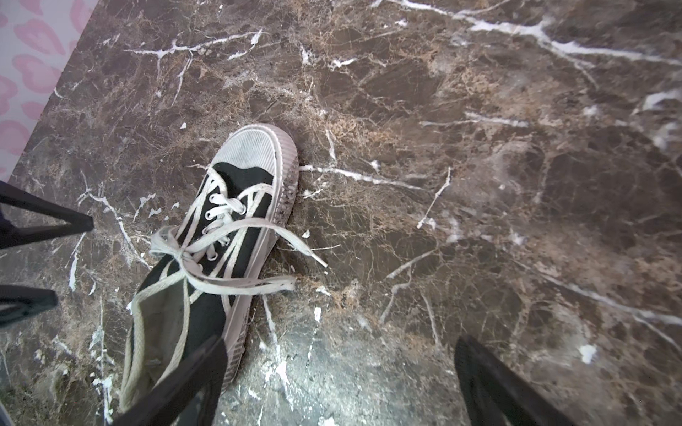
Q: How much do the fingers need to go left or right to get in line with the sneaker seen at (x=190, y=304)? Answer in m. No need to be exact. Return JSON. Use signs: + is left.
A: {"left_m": 0.11}
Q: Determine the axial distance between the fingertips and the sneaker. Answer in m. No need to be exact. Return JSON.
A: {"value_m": 0.08}
